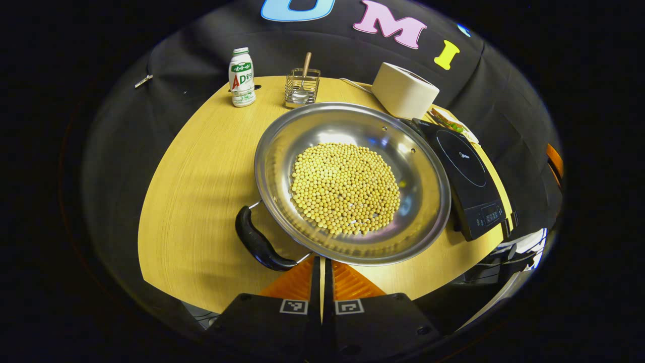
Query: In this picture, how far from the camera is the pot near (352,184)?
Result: 23.6 centimeters
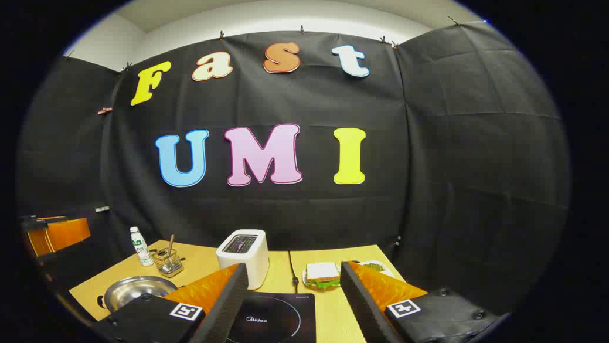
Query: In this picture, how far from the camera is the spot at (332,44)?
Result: 86.5 centimeters
